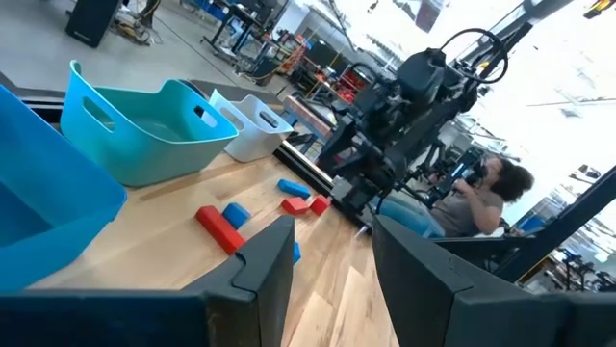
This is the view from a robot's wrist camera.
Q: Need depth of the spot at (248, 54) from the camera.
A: approx. 523.5 cm
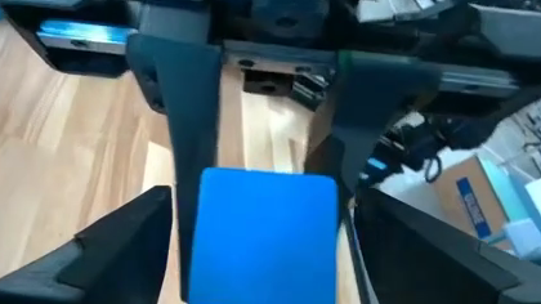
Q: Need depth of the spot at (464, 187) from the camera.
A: approx. 301.4 cm
